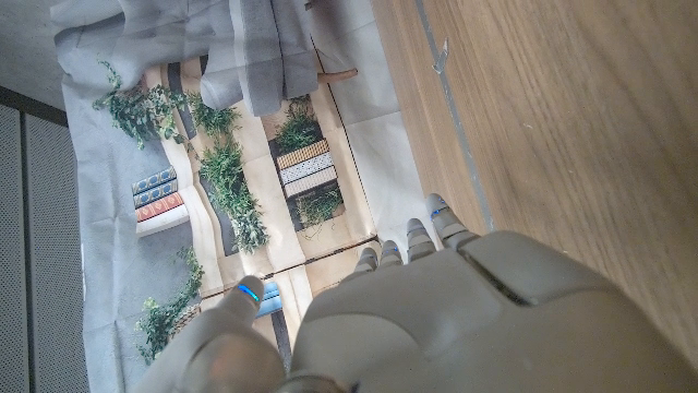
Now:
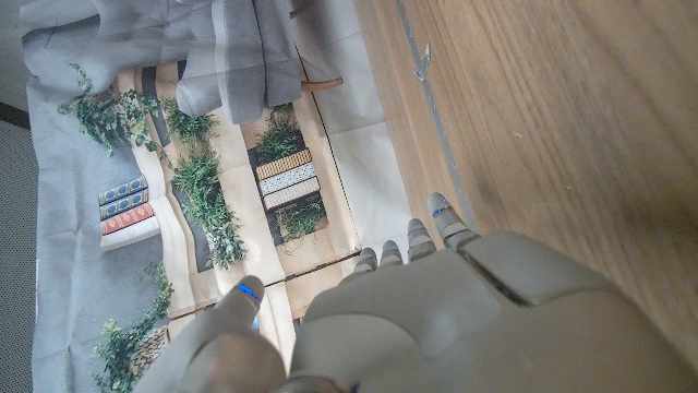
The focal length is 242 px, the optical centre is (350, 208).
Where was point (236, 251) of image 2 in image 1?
[259, 237]
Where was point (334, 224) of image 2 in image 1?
[350, 210]
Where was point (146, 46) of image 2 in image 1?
[170, 42]
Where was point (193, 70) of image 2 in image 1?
[215, 64]
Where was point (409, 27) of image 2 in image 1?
[427, 22]
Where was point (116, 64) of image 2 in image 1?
[143, 61]
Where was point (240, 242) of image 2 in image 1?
[263, 228]
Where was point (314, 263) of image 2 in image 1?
[332, 248]
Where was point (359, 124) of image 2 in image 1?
[374, 114]
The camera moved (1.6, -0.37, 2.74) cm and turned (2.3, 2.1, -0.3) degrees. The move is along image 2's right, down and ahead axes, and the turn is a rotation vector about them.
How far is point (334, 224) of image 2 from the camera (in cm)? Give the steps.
Match in image 1: (350, 210)
Lens distortion: small
Corrected for the turn = (350, 210) rotated by (-2.3, -2.1, 0.3) degrees = (341, 220)
Parallax in x = 341 - 334 = 7 px, too small to triangulate
Depth: about 52.6 cm
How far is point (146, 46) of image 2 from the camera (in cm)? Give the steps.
Match in image 1: (170, 42)
Lens distortion: small, but non-square pixels can throw off triangulation
Depth: about 62.0 cm
